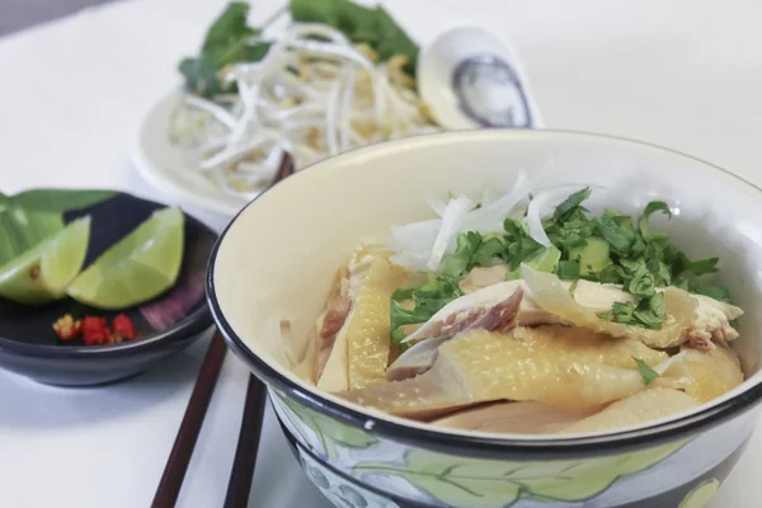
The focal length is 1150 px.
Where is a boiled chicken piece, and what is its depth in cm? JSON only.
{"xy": [589, 309], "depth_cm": 33.1}
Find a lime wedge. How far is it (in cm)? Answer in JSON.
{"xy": [135, 264], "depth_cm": 44.3}
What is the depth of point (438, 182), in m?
0.40
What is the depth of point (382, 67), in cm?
63.8
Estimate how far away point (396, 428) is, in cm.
28.0
